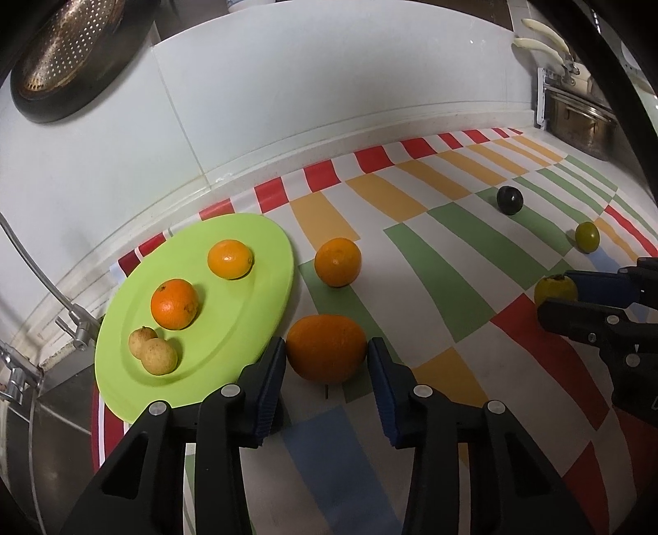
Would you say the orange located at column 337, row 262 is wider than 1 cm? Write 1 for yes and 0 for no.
1
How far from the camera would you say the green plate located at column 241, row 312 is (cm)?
The camera is 16.9 cm from the green plate located at column 241, row 312.
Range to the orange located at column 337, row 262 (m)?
About 0.161 m.
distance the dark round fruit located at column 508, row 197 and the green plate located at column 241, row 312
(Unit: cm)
roughly 24.5 cm
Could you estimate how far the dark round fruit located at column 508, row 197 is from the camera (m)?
0.177 m, roughly.
